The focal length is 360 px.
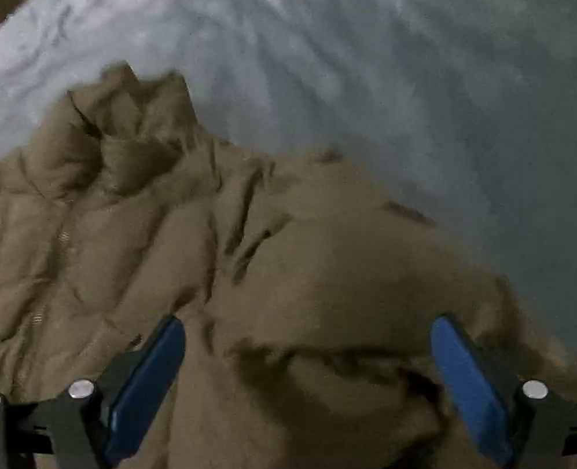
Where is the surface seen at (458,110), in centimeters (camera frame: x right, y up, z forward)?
(17.2, 12.5, 32.1)

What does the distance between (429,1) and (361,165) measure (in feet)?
1.30

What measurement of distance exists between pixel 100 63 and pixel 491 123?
515 millimetres

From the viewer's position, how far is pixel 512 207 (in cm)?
25.7

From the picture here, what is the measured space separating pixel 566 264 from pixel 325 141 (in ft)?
0.76

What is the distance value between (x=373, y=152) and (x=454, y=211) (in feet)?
0.28

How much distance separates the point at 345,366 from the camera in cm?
16.5

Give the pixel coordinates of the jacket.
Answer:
(121, 243)

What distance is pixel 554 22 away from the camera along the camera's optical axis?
1.405 ft

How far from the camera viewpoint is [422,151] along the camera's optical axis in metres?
0.29

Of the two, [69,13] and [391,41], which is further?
[69,13]

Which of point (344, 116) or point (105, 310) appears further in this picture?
point (344, 116)

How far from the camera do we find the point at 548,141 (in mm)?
292

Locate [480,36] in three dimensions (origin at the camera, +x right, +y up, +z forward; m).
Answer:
(0.269, 0.278, 0.399)

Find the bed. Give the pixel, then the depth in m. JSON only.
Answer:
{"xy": [566, 127], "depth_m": 0.300}

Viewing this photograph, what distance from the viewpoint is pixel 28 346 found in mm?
198

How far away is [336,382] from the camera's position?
16.2 centimetres

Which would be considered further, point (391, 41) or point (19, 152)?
point (391, 41)

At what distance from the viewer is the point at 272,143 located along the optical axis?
1.020 feet
